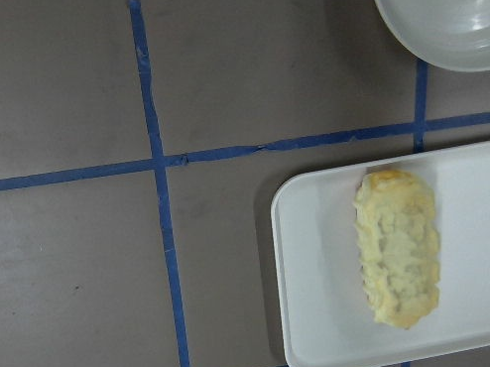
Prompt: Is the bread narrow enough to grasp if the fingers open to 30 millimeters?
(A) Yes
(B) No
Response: (B) No

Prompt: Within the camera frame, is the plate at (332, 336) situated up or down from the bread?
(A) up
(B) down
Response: (B) down

